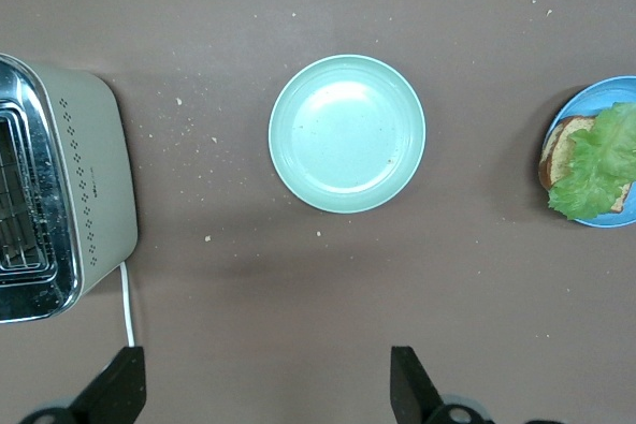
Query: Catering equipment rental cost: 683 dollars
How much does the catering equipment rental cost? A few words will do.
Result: 683 dollars
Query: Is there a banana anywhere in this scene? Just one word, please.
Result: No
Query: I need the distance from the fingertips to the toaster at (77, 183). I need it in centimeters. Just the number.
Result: 31
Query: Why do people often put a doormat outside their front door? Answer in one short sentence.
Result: It lets people wipe dirt off their shoes before going inside.
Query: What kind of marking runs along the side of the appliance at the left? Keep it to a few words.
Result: Small dark diamond-like shapes
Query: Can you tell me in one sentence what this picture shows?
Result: A robot's gripper is over a grayish-brown surface with a toaster, an empty light green plate, and a blue plate holding bread and lettuce.
